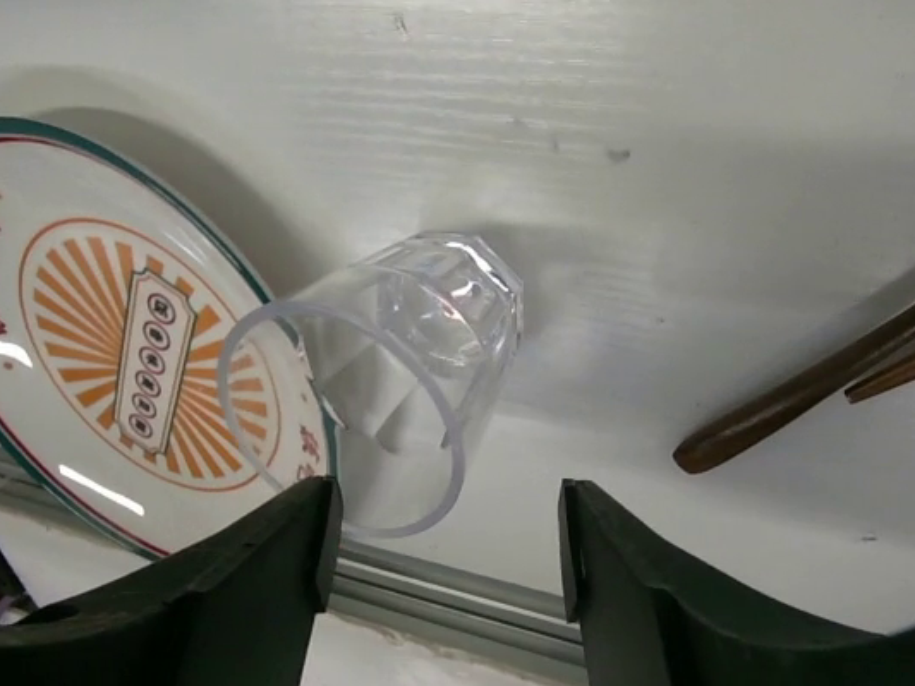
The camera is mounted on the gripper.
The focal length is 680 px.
<question>I need to know whether the thin copper-coloured utensil @ (742, 427) is less than 0.039 m from the hand's fingertips.</question>
<answer>No</answer>
